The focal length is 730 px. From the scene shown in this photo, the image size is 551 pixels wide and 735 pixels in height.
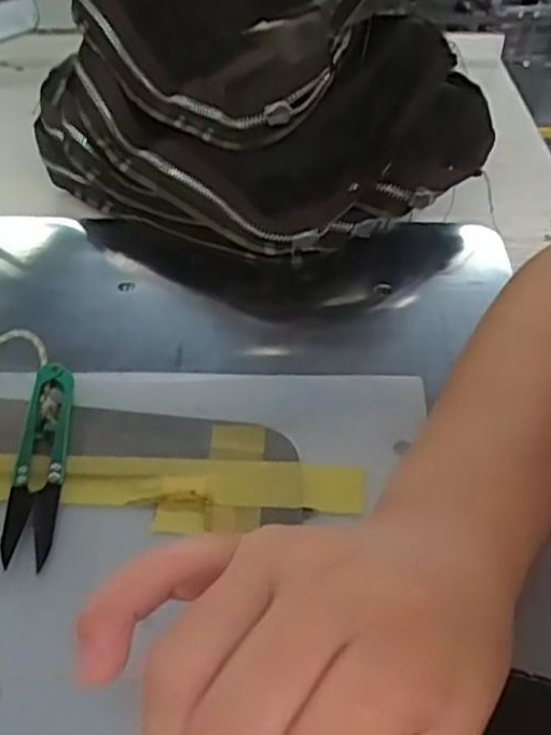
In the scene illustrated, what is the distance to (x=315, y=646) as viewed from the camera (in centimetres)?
15.3

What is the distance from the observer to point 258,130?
1.289 feet

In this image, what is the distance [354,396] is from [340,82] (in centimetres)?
17.7

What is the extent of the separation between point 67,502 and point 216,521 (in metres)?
0.07

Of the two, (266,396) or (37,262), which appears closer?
(266,396)

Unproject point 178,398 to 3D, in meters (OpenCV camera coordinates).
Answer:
(-0.047, 0.015, 0.354)

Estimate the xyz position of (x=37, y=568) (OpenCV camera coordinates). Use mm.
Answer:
(-96, 81, 291)

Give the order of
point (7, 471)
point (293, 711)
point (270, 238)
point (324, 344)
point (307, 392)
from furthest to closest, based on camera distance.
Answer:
point (324, 344)
point (270, 238)
point (307, 392)
point (7, 471)
point (293, 711)

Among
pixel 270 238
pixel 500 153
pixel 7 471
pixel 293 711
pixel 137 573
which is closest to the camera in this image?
pixel 293 711

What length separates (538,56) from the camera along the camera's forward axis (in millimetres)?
1997

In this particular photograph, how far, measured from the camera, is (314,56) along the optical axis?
1.331ft

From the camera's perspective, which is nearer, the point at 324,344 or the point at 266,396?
the point at 266,396

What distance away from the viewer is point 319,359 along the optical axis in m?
0.46

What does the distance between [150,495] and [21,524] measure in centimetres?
5.4

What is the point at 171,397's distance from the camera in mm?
354

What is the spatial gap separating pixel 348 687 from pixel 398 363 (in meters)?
0.32

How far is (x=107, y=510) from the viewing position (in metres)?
0.31

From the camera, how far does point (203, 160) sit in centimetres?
41.9

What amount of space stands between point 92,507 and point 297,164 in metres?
0.22

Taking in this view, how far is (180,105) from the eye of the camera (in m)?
0.44

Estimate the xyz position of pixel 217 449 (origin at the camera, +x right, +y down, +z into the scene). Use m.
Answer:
(-0.027, 0.038, 0.331)

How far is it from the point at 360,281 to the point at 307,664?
32.2 cm

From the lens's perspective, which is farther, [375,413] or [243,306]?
[243,306]
